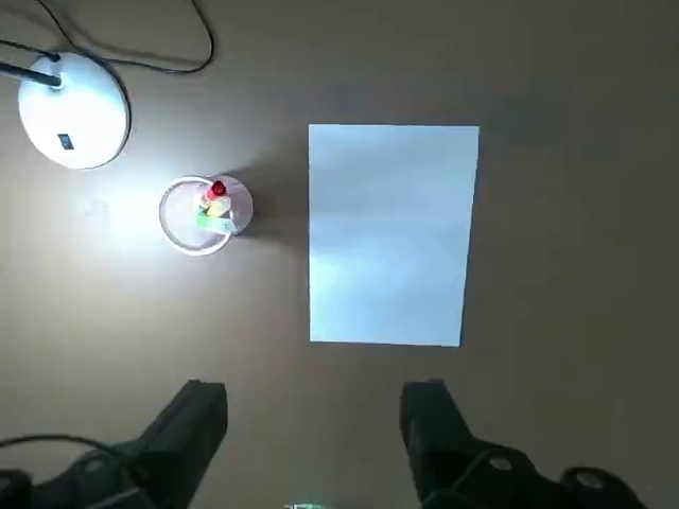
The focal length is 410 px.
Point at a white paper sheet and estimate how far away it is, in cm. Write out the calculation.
Location: (393, 186)
Endpoints: (391, 343), (394, 127)
Size in the image = √((394 - 391)² + (343 - 127)²) = 216 px
Real size ≈ 29.3 cm
Depth = focal length · real size / size in the image = 410 · 29.3 / 216 = 55.6 cm
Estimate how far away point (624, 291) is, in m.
0.55
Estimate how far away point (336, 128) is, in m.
0.52
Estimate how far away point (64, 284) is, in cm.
58.3
